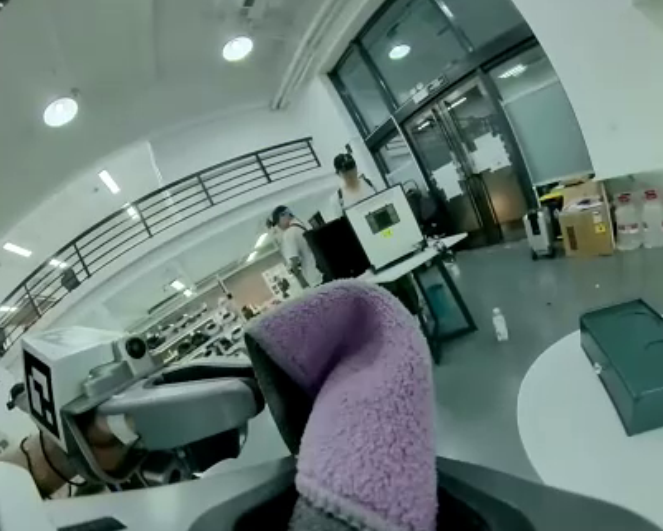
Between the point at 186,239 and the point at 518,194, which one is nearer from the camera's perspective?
the point at 518,194

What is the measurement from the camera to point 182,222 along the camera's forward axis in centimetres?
416.0

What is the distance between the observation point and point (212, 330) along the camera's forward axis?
14.302 feet

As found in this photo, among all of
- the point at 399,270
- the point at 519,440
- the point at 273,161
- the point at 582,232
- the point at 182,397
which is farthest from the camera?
the point at 273,161

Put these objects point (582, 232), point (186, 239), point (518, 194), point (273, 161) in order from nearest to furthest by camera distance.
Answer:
1. point (582, 232)
2. point (518, 194)
3. point (186, 239)
4. point (273, 161)

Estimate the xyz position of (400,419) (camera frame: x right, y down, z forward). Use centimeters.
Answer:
(2.0, 4.4, 6.1)

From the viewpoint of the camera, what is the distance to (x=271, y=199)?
4698 millimetres

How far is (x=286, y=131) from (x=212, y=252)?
306.6cm

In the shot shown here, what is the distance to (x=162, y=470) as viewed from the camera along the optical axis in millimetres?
125

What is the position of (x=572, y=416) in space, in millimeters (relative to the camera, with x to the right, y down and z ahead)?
(373, 210, 231)

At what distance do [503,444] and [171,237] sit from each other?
195.52 inches

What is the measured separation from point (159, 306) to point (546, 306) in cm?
594.2

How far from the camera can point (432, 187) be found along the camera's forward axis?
418.3cm

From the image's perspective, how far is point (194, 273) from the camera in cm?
479.6

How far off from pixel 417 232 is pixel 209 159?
4692 mm

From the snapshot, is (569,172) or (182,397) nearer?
(182,397)

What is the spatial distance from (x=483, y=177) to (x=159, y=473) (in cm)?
436.0

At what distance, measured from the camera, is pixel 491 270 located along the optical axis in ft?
8.79

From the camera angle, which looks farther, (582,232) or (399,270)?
(582,232)

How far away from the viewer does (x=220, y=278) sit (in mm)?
4735

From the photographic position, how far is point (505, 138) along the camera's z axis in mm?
2953

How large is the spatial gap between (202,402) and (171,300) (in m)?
5.52

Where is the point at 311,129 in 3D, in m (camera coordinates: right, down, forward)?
(-0.481, -3.033, 5.566)
